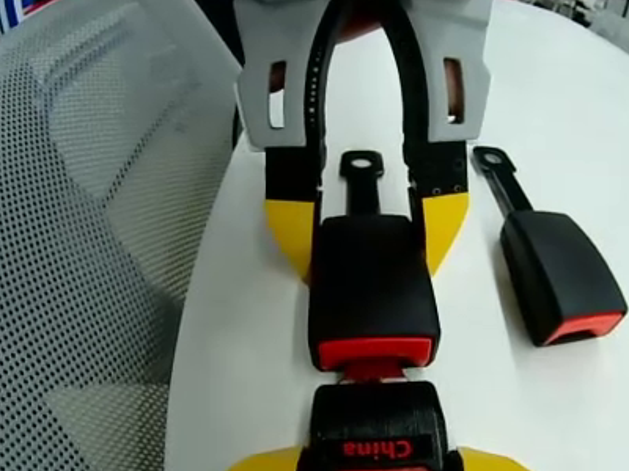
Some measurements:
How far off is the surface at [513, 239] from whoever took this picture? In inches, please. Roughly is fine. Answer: 6 in.
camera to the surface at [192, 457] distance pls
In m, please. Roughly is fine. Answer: 0.12 m.
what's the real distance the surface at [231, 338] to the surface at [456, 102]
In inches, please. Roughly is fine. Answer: 6 in.
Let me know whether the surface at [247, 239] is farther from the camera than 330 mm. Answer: No.
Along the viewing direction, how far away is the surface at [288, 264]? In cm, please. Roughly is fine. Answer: 19 cm.
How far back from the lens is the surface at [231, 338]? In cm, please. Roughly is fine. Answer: 16 cm.
